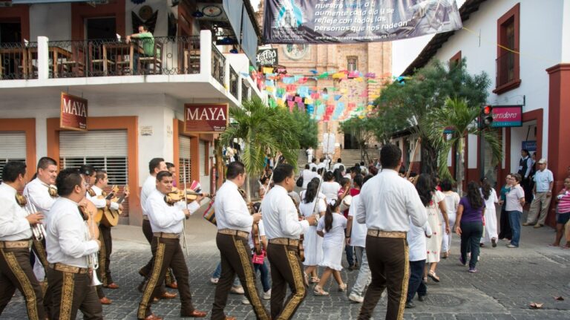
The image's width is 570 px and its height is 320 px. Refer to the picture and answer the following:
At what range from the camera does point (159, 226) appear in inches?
209

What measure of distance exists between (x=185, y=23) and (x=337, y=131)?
35.1 meters

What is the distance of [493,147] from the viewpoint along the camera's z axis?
1223 cm

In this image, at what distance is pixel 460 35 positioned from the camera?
20.1 metres

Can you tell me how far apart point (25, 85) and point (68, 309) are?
9.46 m

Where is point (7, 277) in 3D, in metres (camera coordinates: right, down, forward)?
(-2.73, 1.15, 4.65)

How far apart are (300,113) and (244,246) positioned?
1432 inches

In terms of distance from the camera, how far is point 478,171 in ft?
57.0

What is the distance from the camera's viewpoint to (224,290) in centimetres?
504

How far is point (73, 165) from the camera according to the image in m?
13.0

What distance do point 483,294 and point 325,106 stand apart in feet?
126

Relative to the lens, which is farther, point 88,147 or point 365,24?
point 88,147

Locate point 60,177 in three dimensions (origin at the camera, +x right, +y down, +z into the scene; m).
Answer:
(-1.94, 0.15, 4.09)

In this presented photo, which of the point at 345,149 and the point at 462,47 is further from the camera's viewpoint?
the point at 345,149

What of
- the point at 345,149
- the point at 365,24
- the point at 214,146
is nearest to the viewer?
the point at 365,24

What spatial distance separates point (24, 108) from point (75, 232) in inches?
418

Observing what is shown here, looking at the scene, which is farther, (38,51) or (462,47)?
(462,47)

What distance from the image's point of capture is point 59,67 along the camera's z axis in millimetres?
12305

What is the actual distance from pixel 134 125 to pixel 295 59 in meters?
38.6

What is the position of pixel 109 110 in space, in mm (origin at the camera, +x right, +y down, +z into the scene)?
(-4698, -1311, 12664)

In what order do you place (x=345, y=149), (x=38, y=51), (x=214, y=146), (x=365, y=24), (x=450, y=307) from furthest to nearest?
(x=345, y=149) → (x=214, y=146) → (x=38, y=51) → (x=365, y=24) → (x=450, y=307)

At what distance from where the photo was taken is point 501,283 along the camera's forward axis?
699cm

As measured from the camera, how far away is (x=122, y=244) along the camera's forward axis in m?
10.3
